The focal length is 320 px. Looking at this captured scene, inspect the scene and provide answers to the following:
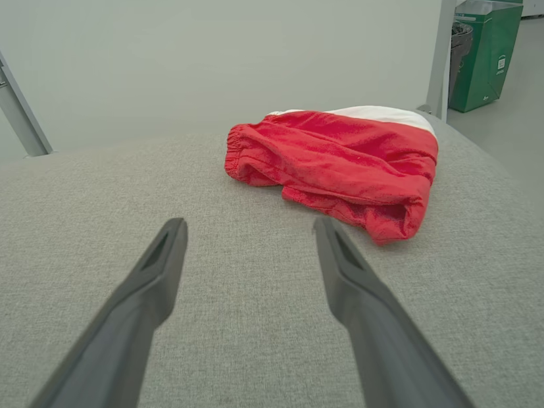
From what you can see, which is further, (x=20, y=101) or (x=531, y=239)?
(x=20, y=101)

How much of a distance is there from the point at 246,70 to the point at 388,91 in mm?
306

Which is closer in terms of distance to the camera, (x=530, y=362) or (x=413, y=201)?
(x=530, y=362)

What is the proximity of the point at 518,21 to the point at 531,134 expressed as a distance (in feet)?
1.29

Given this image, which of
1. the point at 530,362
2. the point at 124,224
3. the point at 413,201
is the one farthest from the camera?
the point at 124,224

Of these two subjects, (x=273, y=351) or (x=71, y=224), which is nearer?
(x=273, y=351)

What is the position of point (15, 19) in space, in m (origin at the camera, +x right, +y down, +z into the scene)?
(-0.519, -0.377, 0.593)

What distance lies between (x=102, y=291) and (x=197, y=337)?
8.4cm

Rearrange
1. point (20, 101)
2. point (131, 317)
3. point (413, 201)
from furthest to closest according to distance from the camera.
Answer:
point (20, 101)
point (413, 201)
point (131, 317)

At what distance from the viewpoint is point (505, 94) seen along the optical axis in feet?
4.72

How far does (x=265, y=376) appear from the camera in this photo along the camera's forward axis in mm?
181

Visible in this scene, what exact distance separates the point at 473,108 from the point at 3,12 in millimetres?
1495

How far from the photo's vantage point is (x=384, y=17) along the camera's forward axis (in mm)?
622

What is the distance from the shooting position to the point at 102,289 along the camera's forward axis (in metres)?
0.23

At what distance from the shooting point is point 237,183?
1.034 feet

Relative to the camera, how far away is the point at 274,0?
1.960ft

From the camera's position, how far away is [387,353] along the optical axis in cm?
6.7

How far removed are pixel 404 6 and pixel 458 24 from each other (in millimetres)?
632

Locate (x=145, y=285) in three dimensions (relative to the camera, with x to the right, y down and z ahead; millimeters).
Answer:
(-31, 20, 76)

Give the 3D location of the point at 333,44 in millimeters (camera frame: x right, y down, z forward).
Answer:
(122, -315, 649)

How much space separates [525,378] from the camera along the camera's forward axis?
0.17 metres

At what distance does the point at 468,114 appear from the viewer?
1.34 metres

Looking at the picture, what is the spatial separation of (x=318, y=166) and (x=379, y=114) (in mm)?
111
